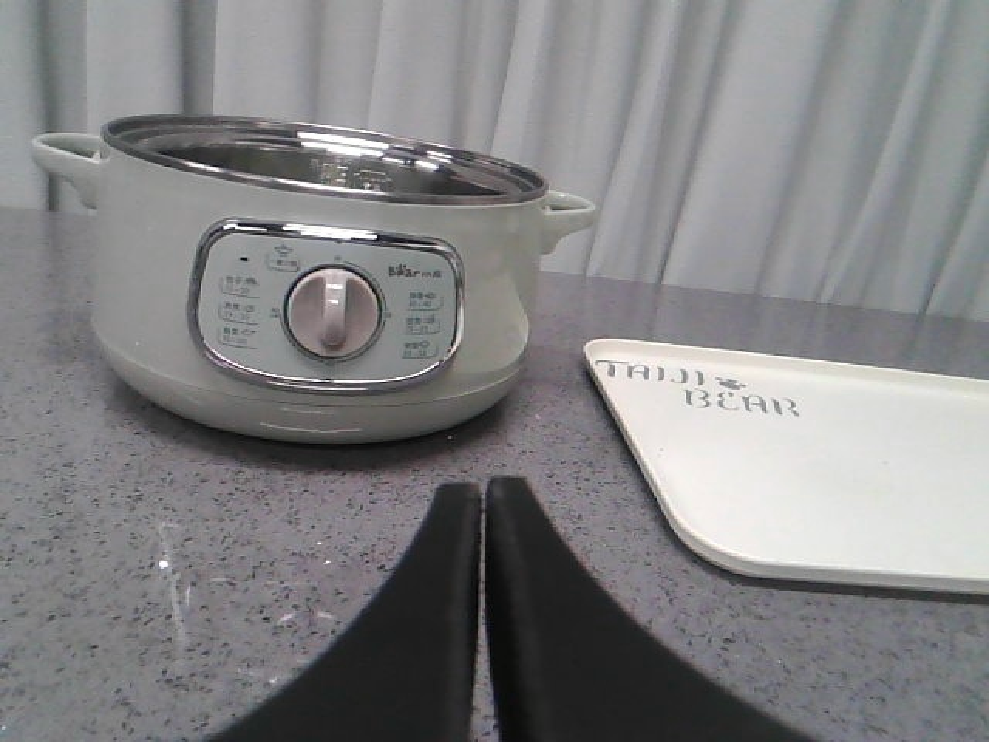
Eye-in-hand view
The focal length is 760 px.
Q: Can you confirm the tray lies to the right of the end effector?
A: Yes
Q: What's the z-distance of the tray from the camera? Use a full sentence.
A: From the viewpoint of this photo, the tray is 42.9 centimetres away.
